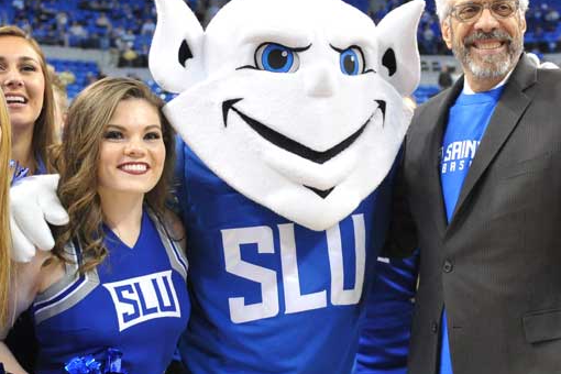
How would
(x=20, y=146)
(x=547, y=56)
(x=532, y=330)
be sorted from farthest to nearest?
(x=547, y=56) > (x=20, y=146) > (x=532, y=330)

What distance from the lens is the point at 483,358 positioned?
7.21ft

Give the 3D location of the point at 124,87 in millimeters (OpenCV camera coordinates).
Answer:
(-435, -279, 2502)

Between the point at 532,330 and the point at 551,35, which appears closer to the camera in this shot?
the point at 532,330

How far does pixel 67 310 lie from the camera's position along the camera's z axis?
2.31 meters

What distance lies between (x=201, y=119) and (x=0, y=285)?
707mm

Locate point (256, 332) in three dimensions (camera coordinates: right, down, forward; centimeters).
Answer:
(-7, 42, 247)

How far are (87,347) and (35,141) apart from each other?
1.23m

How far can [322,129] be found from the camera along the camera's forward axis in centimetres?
244

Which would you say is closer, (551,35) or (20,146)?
(20,146)

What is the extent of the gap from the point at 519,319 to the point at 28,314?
1329 millimetres

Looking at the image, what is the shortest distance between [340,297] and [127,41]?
19505 mm

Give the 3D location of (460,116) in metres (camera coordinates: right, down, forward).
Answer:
(0.51, -0.20, 2.43)

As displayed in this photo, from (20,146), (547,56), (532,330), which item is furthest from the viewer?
(547,56)

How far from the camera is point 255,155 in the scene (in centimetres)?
245

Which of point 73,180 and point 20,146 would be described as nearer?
point 73,180

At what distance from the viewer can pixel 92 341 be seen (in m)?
2.30

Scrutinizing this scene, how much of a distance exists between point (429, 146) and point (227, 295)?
0.72m

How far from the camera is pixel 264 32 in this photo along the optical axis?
8.13ft

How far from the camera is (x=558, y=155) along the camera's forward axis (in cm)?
219

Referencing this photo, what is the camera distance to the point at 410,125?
8.52 ft

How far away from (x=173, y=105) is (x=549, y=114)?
1037 millimetres

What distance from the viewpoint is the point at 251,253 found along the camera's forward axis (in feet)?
8.23
